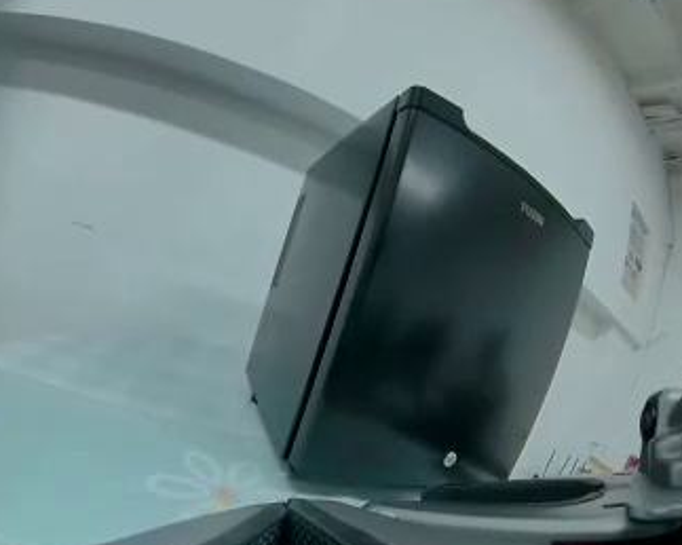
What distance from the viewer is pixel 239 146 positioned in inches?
33.63

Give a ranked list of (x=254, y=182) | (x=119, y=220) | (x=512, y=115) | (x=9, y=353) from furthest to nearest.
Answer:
1. (x=512, y=115)
2. (x=254, y=182)
3. (x=119, y=220)
4. (x=9, y=353)

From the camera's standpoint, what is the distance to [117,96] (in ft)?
2.330

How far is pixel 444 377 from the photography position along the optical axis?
0.355 meters

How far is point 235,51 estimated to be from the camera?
705 mm

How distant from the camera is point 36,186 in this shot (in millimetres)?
625

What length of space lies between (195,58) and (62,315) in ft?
2.457

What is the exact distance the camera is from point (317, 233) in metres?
0.458

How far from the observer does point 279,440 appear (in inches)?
13.64

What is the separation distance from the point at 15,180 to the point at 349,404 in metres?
0.989

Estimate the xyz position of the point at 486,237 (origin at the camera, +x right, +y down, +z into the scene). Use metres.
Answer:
(0.168, -0.044, 0.368)

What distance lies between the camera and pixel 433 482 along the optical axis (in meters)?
0.363

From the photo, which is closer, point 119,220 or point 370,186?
point 370,186

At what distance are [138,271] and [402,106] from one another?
73.7 centimetres

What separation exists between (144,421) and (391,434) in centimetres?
31.2

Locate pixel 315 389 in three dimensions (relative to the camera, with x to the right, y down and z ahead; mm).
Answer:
(-25, 121, 315)

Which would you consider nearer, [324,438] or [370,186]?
[324,438]

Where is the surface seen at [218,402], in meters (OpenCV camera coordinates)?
(-0.200, 0.210, 0.466)

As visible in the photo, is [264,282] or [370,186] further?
[264,282]

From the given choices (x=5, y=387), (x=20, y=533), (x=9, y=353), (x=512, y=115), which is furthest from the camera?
(x=512, y=115)

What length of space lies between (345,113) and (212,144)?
36.1 cm

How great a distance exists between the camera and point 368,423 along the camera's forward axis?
32.1 cm

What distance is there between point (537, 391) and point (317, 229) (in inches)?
16.31
